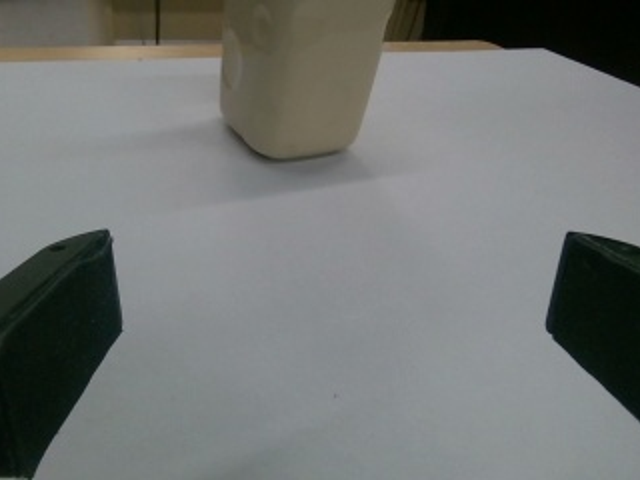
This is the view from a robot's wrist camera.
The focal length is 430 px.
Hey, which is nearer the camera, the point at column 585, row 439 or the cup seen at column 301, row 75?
The point at column 585, row 439, it seems.
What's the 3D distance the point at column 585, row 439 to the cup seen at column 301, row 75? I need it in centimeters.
Roughly 21.0 centimeters.
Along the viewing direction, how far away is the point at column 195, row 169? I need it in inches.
Roughly 10.0 inches.
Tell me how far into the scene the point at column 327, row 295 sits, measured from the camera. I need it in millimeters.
198 millimeters from the camera.
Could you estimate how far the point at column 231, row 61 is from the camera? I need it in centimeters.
I'd estimate 26.5 centimeters.
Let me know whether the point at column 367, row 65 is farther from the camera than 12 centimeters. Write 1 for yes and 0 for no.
1
